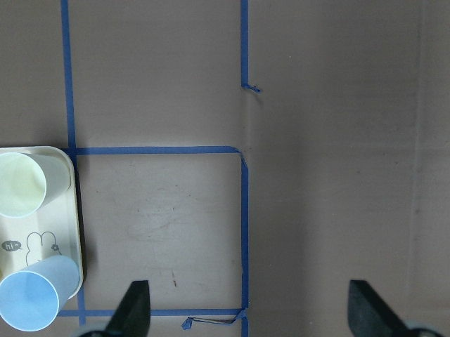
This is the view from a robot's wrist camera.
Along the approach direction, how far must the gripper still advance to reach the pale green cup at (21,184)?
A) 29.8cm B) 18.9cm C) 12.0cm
A)
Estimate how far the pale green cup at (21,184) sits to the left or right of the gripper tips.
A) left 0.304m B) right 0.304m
A)
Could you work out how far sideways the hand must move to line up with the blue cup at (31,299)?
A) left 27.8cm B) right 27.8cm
A)
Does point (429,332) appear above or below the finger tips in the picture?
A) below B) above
A)
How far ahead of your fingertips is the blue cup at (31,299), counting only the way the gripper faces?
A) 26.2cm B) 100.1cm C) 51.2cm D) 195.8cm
A)
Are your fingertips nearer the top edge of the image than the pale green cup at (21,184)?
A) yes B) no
B)
